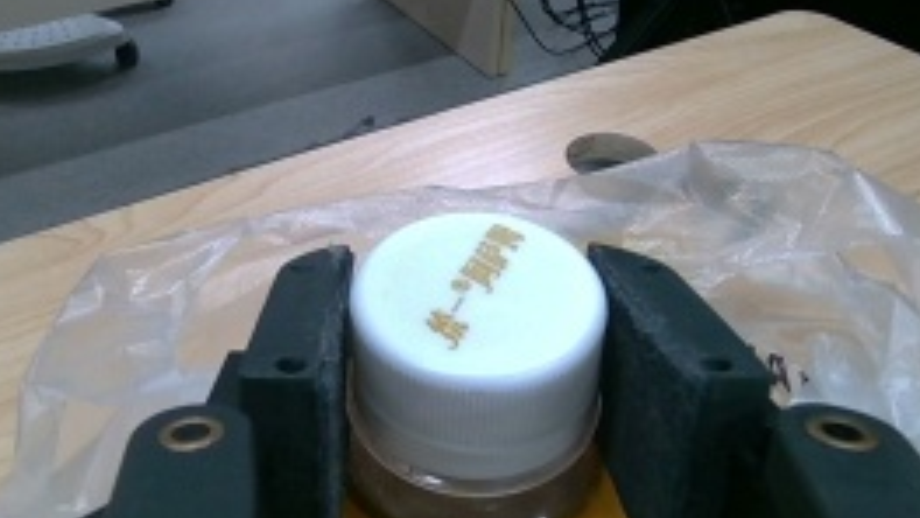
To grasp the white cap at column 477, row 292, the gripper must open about 2.7 cm.
